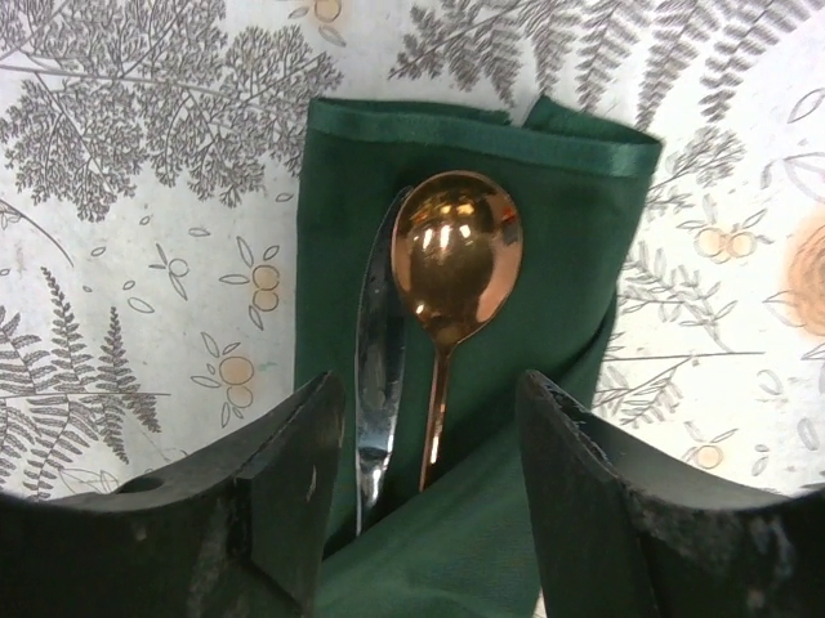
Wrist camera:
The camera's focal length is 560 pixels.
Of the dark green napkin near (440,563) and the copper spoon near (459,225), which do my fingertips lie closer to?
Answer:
The copper spoon
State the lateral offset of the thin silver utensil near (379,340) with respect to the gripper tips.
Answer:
Left 0.7 inches
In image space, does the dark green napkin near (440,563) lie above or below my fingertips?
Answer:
Below
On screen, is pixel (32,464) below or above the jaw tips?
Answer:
Below
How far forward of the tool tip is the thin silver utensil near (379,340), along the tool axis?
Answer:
1.2 inches
